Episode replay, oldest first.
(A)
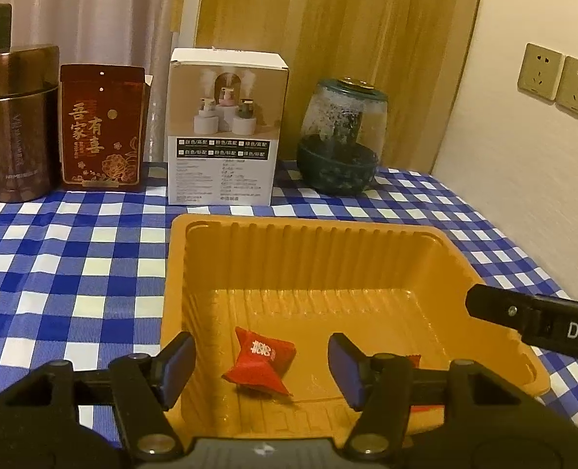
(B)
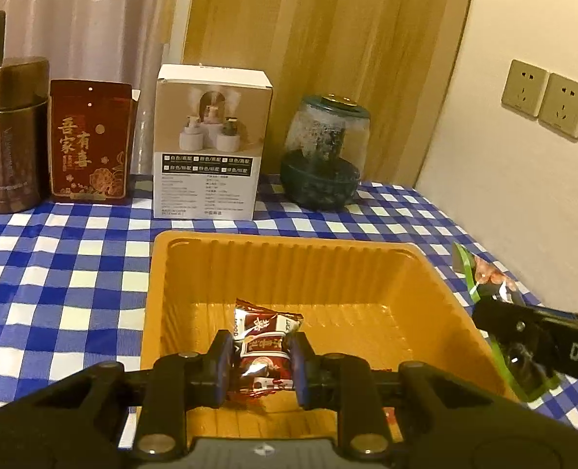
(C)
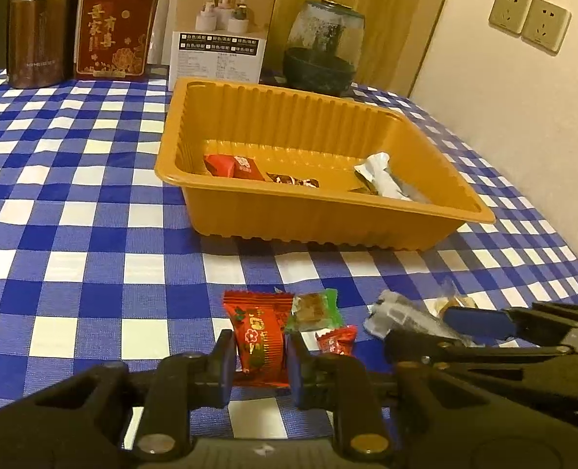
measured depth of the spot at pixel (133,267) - 22.4 cm.
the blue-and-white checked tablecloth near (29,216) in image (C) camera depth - 22.7 cm.
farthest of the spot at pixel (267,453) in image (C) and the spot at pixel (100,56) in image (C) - The spot at pixel (100,56) in image (C).
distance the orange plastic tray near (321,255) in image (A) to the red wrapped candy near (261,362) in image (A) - 13.5 cm.
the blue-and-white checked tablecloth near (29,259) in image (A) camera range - 29.4 cm.
